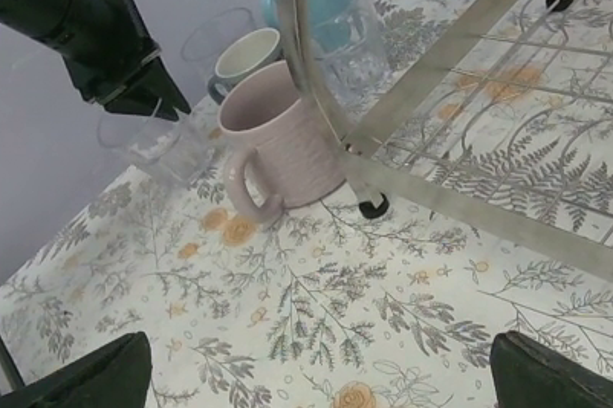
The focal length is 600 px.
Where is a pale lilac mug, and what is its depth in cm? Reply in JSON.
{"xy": [283, 150], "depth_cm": 47.0}
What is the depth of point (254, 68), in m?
0.517
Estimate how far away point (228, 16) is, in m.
0.751
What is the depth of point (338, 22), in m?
0.623
